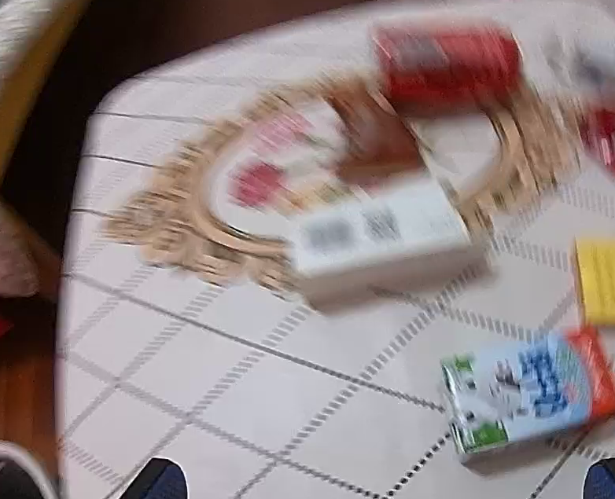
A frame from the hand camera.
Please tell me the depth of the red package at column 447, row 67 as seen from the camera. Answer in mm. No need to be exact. 321 mm
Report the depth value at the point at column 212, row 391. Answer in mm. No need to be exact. 277 mm
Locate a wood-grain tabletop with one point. no wood-grain tabletop in this image
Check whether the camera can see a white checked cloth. yes
